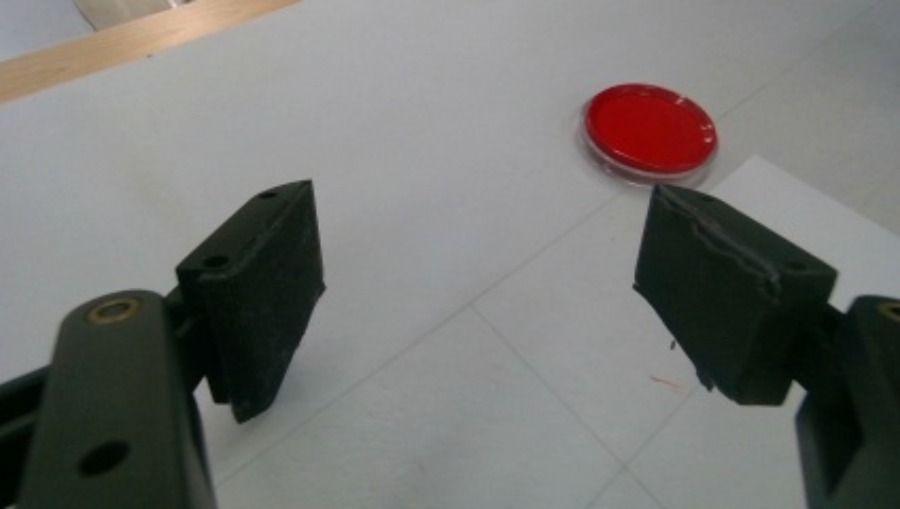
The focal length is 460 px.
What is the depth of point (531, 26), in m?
0.353
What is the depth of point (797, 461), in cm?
17.9
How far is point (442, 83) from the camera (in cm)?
31.0
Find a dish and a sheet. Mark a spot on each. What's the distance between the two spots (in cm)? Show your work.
Dish: pixel (650, 130), depth: about 26.9 cm
Sheet: pixel (826, 230), depth: about 24.6 cm
Gap in the image plane: about 10.4 cm
Depth gap = 26.9 - 24.6 = 2.3 cm
Distance = sqrt(gap in the image plane^2 + depth gap^2) = sqrt(10.4^2 + 2.3^2) = 10.7 cm
